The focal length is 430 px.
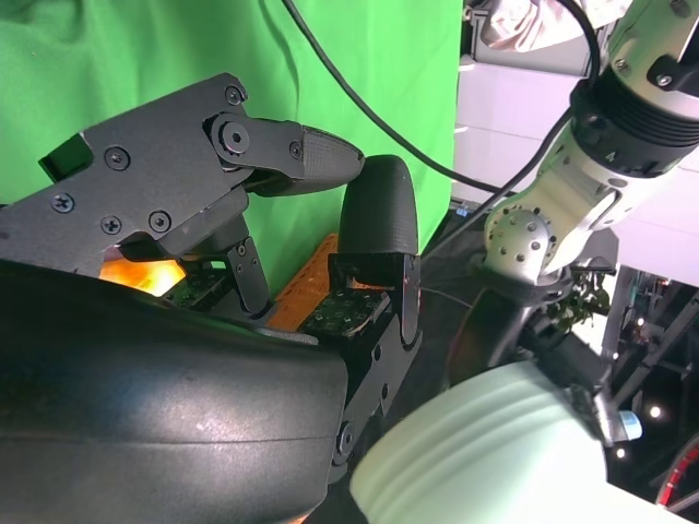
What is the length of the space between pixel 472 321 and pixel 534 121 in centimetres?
243.4

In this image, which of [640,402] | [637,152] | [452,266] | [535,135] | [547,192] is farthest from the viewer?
[640,402]

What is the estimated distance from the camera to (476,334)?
321 mm

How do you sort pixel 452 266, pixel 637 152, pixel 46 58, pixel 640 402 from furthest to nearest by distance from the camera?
pixel 640 402 → pixel 452 266 → pixel 637 152 → pixel 46 58

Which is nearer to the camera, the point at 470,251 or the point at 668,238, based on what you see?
the point at 470,251

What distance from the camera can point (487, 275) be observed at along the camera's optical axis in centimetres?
31.4

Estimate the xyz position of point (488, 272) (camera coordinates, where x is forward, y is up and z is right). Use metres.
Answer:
(0.313, -0.008, 0.098)

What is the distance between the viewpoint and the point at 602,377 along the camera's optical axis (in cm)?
29.5

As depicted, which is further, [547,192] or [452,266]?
[452,266]

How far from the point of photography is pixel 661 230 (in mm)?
2455

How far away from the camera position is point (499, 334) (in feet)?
1.02

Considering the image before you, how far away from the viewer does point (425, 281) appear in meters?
1.18

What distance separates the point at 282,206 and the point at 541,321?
23.2 cm

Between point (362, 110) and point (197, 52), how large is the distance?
8.84 inches

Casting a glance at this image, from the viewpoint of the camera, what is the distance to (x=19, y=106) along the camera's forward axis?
177 millimetres

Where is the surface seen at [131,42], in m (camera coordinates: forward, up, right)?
(0.208, 0.109, -0.111)

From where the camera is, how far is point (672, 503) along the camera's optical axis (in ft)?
14.13

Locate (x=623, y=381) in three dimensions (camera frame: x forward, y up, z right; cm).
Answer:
(486.7, -140.1, 309.7)

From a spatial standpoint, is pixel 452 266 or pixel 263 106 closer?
pixel 263 106

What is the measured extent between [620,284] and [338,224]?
5.01 metres

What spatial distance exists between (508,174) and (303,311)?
258.4cm

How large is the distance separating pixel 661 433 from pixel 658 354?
0.84m

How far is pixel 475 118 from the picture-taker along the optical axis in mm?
2561
